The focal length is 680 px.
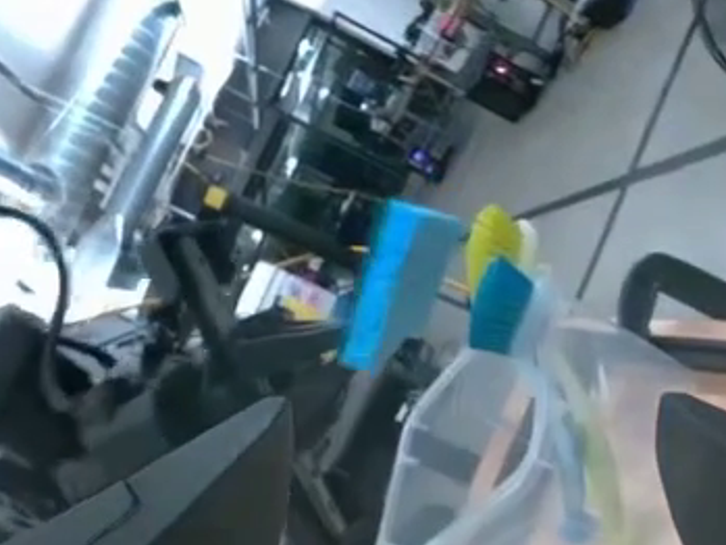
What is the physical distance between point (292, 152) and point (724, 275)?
4.38m

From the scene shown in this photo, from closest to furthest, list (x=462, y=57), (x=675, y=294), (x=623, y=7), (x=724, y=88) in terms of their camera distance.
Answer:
(x=675, y=294) < (x=724, y=88) < (x=623, y=7) < (x=462, y=57)

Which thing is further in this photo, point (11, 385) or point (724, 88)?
point (724, 88)

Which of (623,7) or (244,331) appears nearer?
(244,331)

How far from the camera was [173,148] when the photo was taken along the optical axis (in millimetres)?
5465

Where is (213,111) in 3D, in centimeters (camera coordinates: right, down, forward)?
(-122.4, -132.5, 575.0)

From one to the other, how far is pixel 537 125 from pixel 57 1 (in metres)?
3.15

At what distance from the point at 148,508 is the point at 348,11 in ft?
19.20

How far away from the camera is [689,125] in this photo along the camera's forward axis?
252.7cm

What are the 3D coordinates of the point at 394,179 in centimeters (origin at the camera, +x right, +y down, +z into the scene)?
(28.4, -80.2, 594.2)

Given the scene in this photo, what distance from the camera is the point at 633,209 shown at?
268.6cm

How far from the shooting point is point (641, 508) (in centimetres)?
41.3

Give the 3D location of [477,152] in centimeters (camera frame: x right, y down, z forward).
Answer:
(99.6, -102.7, 581.8)

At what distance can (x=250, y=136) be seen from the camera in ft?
19.05

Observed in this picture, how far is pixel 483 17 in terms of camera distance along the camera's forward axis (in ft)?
16.79

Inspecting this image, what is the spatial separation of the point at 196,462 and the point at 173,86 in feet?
18.78

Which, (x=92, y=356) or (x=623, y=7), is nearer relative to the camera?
(x=92, y=356)

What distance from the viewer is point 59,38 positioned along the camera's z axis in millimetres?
4501

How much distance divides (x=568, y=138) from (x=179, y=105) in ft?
10.09

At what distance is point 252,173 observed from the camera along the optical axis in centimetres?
585.6

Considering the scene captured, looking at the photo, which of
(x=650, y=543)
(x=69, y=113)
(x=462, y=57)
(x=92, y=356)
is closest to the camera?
(x=92, y=356)

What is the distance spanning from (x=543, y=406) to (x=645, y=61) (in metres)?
3.32

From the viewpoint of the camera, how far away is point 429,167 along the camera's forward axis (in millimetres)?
5968
